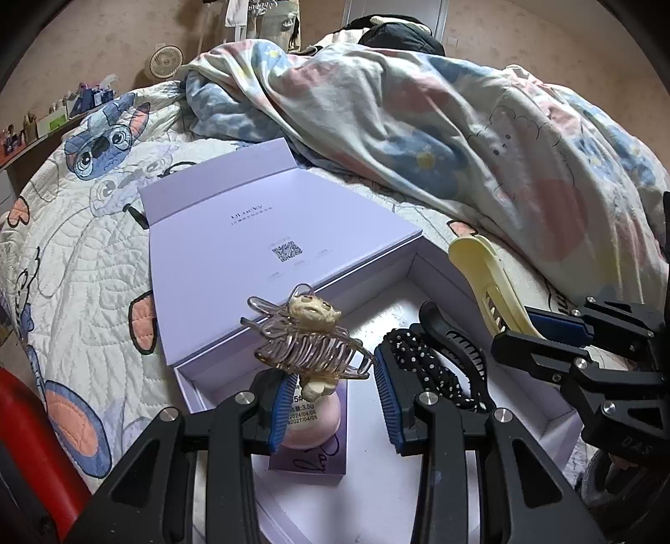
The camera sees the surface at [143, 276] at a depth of 20.8 centimeters.
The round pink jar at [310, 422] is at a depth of 13.1 centimeters.
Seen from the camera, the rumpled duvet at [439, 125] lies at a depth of 31.5 centimeters.
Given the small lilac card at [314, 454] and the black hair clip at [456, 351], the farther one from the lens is the black hair clip.
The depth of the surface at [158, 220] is 25.9 centimeters.
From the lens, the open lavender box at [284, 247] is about 19.9 centimeters away.
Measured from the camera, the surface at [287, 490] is 12.7 centimeters away.
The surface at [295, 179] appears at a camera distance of 30.8 centimeters.
